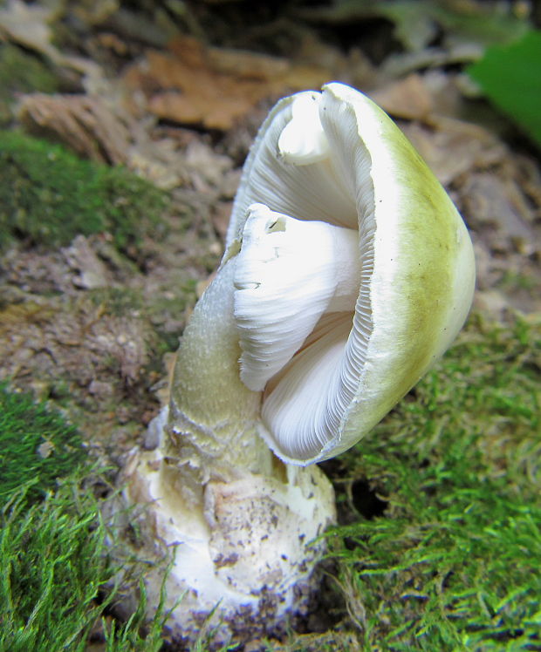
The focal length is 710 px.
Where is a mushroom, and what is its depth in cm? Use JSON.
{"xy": [295, 357], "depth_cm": 13.0}
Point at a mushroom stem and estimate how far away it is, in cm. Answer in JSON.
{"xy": [224, 492], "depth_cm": 12.6}
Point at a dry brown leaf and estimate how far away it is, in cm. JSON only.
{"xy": [214, 82], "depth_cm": 23.5}
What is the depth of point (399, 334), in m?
0.101
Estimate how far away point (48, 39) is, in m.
0.220
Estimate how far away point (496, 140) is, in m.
0.236
